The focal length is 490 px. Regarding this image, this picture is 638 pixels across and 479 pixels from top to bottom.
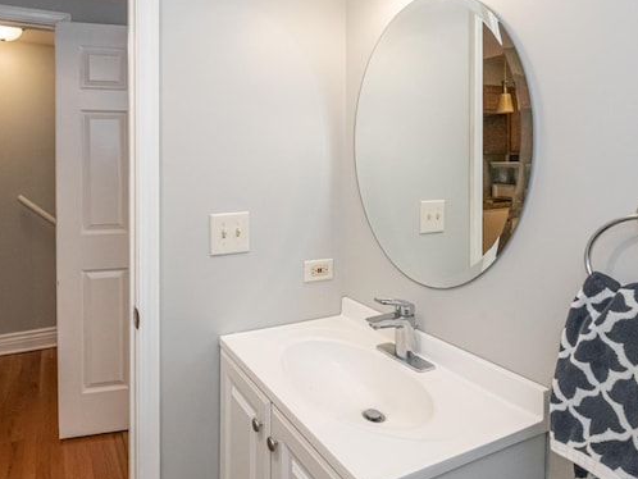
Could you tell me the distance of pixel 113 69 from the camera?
7.28 ft

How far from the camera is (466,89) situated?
4.02ft

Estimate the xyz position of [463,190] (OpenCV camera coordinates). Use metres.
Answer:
(0.36, -0.13, 1.26)

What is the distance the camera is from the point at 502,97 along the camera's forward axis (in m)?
1.12

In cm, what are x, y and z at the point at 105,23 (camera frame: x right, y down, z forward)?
(-108, -109, 240)

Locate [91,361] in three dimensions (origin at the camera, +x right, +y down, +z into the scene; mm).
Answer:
(-1097, 589, 2360)

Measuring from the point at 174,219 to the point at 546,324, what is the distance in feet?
3.17

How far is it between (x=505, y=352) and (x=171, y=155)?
0.99 m

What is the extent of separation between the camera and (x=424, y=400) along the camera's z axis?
1186mm

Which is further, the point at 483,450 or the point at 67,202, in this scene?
the point at 67,202

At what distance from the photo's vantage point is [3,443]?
90.5 inches

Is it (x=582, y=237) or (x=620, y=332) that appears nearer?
(x=620, y=332)

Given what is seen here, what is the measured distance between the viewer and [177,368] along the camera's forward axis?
143cm

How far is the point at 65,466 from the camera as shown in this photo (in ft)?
7.09

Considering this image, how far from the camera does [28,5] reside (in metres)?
2.21

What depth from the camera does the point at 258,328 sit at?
1538 millimetres

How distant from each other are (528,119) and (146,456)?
133 cm

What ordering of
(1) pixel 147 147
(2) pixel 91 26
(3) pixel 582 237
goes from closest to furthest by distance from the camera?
(3) pixel 582 237, (1) pixel 147 147, (2) pixel 91 26

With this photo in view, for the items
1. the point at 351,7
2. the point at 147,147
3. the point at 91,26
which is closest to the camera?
the point at 147,147

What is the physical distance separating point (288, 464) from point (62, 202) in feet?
5.61

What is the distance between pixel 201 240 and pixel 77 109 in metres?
1.23

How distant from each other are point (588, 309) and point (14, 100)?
3539mm

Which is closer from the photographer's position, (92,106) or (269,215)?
(269,215)
